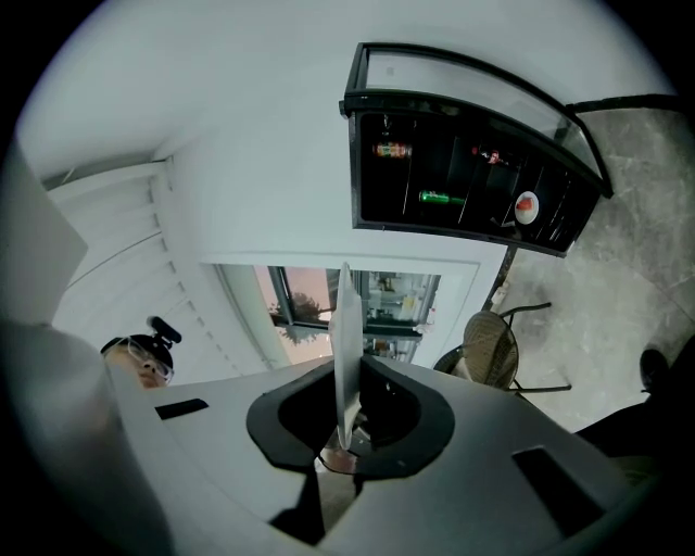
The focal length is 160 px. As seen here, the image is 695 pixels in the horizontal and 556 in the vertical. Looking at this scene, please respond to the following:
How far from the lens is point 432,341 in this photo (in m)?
1.375

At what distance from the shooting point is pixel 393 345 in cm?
181.3

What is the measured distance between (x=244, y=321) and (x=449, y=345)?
7.431 feet

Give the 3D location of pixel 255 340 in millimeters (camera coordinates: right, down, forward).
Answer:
(-1373, 888, 1971)

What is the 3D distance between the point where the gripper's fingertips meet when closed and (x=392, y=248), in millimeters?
874

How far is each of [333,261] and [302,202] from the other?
1.281 feet

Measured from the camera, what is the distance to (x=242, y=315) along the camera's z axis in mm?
1749

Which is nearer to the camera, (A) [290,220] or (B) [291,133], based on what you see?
(B) [291,133]

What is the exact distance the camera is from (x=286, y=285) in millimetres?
1547

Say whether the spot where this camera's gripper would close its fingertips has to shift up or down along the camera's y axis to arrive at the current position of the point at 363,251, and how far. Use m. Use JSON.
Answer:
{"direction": "up", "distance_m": 0.197}

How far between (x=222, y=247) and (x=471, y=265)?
1.786 meters

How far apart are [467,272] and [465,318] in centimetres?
41.5

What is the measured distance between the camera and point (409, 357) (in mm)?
1792

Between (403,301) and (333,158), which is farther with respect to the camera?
(403,301)

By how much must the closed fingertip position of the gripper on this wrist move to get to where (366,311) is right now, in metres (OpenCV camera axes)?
(0.109, 0.288, 1.455)

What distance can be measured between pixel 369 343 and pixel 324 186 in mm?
1645

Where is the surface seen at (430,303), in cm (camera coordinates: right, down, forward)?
(67.8, 25.3, 141.2)

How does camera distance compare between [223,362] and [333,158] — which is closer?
[333,158]

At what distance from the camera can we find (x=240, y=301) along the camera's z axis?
1627mm

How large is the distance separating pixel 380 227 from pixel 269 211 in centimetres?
73.4

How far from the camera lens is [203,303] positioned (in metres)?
1.424

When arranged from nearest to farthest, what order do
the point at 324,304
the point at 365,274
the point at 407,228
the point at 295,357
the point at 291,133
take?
the point at 407,228, the point at 291,133, the point at 365,274, the point at 324,304, the point at 295,357

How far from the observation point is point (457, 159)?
520 millimetres

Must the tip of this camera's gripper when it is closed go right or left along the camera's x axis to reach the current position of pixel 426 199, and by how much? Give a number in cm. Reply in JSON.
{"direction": "right", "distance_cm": 28.4}

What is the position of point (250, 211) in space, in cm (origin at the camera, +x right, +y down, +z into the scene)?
(-67.0, -41.0, 90.3)

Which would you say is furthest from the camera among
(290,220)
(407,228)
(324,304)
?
(324,304)

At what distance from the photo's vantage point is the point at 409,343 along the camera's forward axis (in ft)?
5.759
